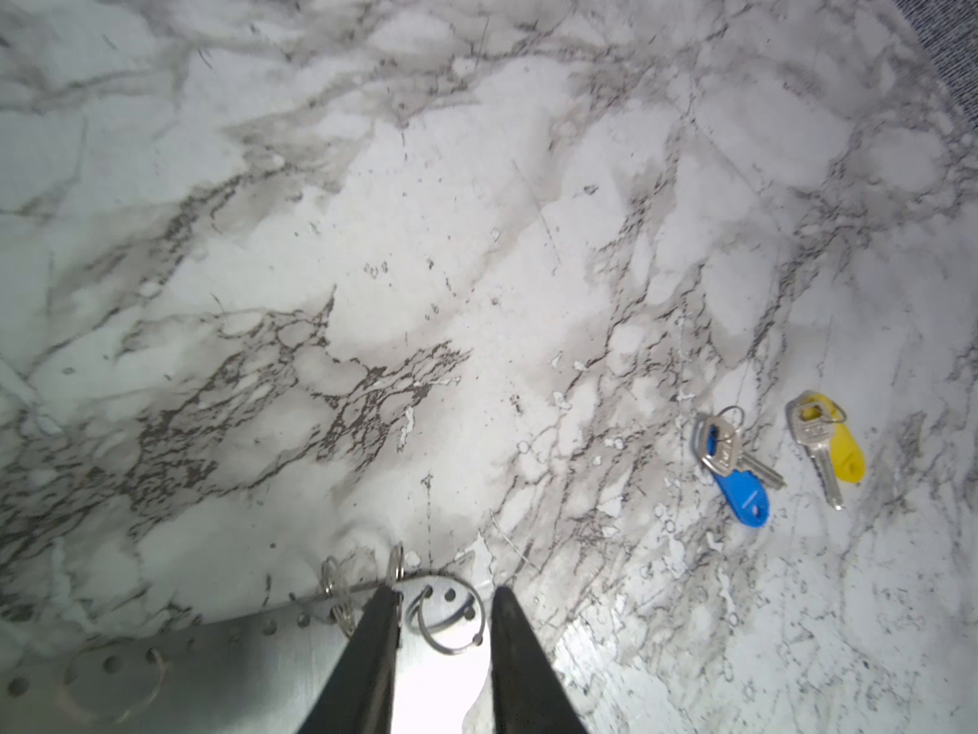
(1) Is the gripper more to the left than the yellow key is?
Solution: Yes.
(2) Along the gripper's forward direction, how far do the fingertips have left to the yellow key? Round it.
Solution: Close to 0.12m.
